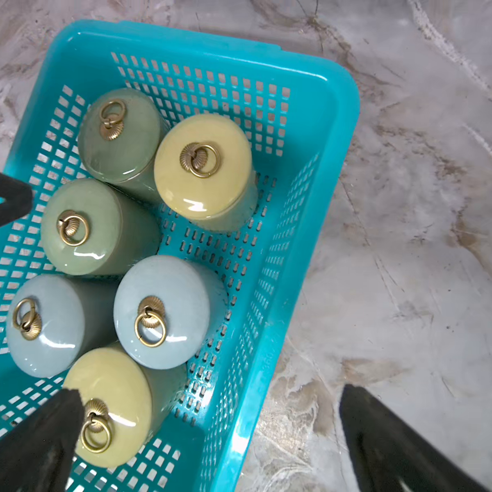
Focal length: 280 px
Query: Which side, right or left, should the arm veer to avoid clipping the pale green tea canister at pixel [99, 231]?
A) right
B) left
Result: A
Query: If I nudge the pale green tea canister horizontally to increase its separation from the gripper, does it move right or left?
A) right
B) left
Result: B
